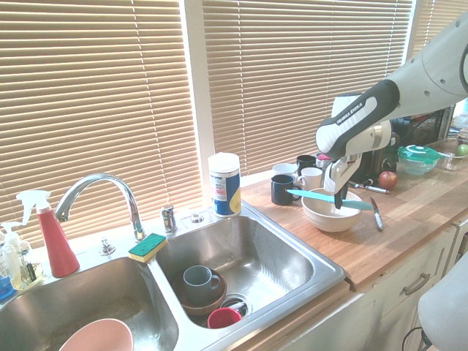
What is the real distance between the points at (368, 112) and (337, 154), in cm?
14.1
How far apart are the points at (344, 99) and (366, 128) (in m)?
0.184
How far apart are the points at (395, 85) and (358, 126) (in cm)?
10.0
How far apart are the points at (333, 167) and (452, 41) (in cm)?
40.8
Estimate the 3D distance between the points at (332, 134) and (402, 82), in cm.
18.3
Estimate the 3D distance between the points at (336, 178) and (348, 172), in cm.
8.8
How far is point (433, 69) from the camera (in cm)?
44.1
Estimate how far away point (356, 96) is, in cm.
72.3
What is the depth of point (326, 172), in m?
0.787
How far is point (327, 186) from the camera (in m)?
0.797
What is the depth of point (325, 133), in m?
0.667
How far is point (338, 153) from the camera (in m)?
0.664
